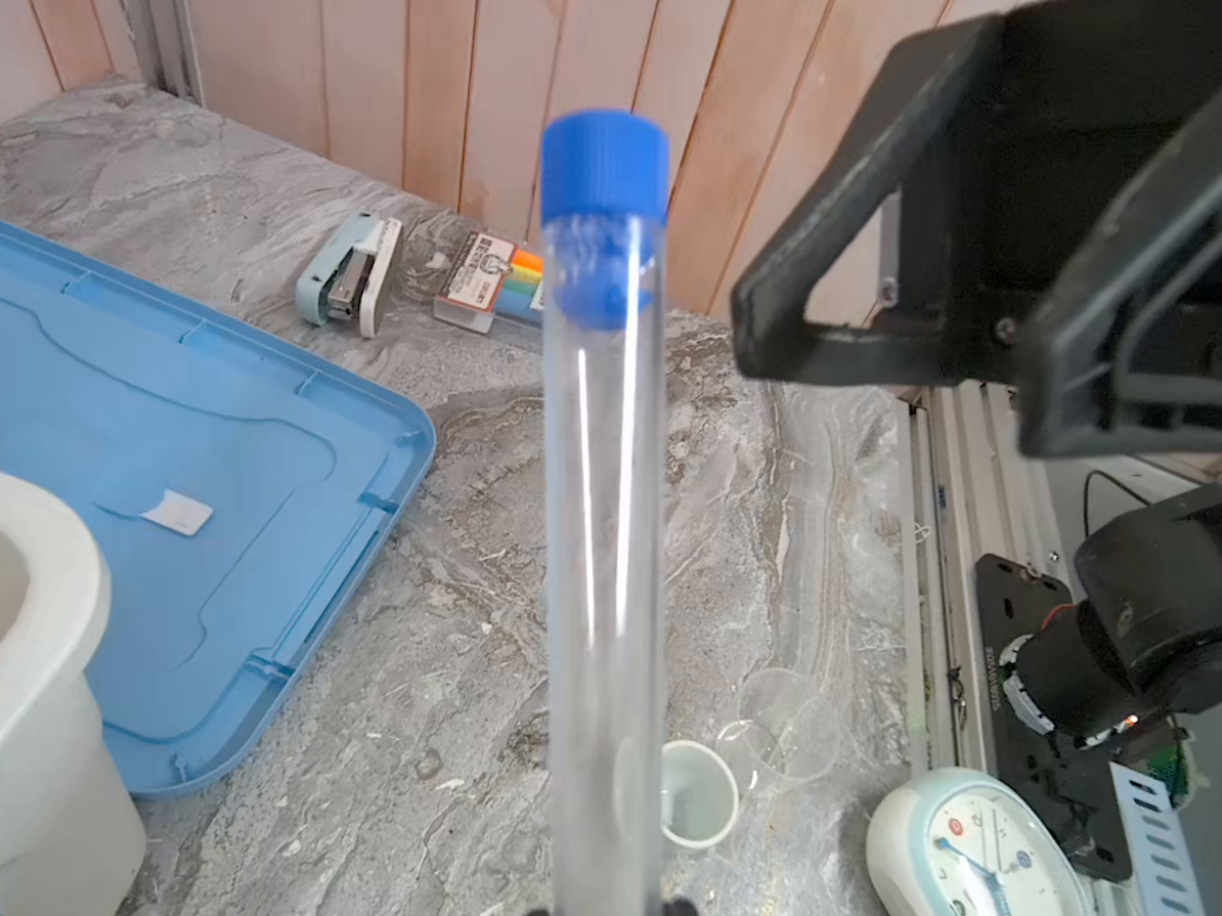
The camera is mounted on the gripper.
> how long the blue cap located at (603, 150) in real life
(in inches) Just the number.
0.6
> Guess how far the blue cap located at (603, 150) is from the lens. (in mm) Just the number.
77
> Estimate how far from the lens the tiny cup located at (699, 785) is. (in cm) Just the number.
32.9
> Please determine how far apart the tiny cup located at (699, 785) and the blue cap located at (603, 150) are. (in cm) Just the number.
29.6
